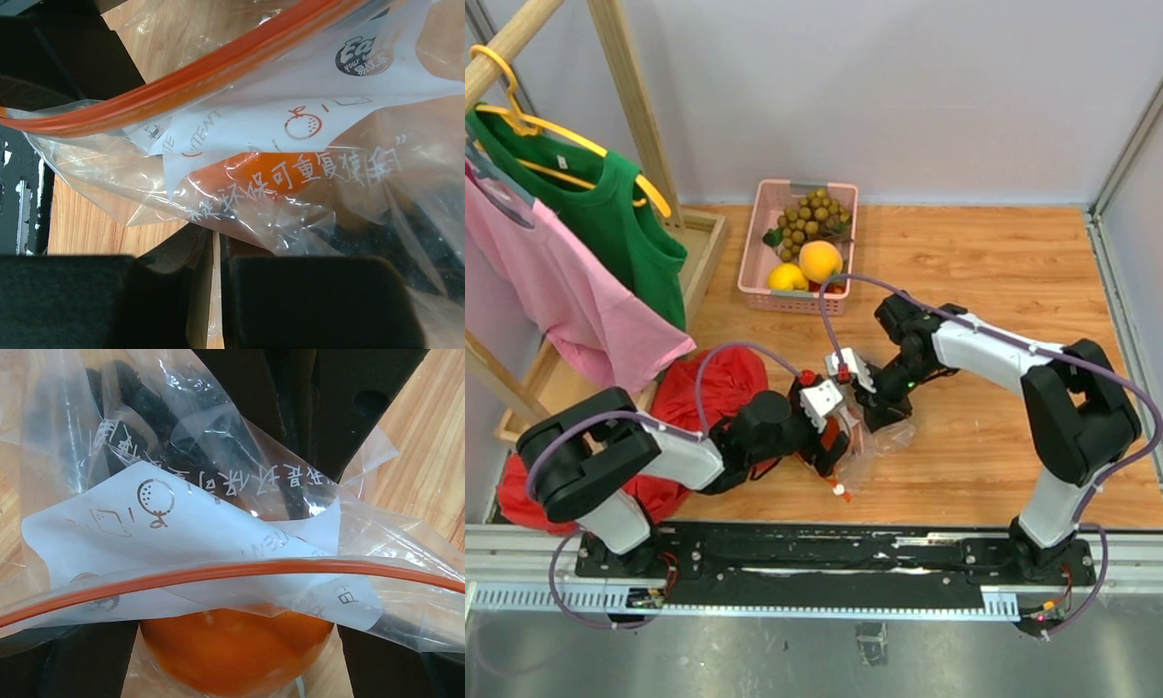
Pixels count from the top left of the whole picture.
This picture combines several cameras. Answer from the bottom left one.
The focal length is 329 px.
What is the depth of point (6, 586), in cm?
16.8
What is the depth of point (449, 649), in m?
0.081
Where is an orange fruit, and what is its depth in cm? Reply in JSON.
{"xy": [236, 655], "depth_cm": 10.5}
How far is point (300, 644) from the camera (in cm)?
10.9
